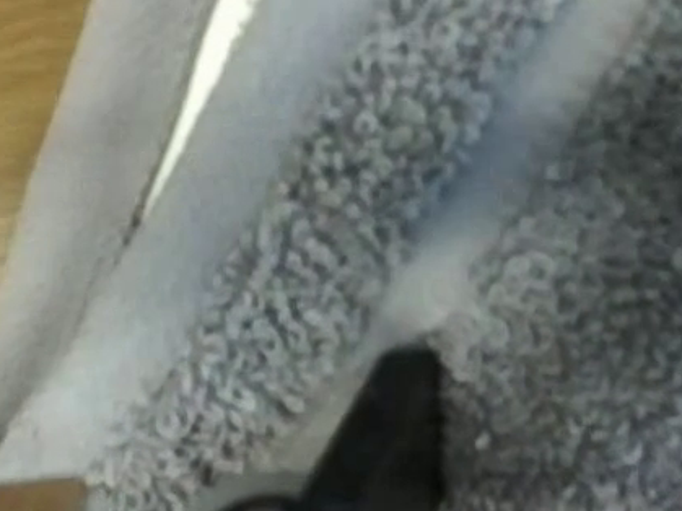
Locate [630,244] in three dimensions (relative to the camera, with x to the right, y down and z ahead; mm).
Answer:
(36, -1, 146)

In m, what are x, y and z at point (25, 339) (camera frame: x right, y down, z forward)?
(-0.043, 0.012, 0.178)

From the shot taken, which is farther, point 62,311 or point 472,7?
point 62,311

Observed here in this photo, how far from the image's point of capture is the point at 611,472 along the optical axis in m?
0.15

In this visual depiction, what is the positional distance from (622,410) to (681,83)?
4.3 centimetres

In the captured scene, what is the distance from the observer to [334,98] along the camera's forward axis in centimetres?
14.9

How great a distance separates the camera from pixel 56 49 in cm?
17.1

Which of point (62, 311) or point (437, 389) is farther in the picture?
point (62, 311)

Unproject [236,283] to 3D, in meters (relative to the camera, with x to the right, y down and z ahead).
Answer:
(-0.013, 0.004, 0.160)

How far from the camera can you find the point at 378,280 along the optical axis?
15.5 cm

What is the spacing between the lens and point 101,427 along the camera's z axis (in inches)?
6.73

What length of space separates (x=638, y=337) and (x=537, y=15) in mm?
43

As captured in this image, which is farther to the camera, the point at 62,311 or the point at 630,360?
the point at 62,311

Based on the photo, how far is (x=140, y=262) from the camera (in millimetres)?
163

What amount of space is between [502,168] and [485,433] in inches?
1.40

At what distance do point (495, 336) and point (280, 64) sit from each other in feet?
0.14

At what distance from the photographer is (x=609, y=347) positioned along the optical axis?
150mm

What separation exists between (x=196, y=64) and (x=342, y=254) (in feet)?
0.10

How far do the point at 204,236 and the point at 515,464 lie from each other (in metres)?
0.05

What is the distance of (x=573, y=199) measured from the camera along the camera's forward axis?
0.481 feet

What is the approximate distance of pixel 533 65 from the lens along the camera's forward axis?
5.57 inches
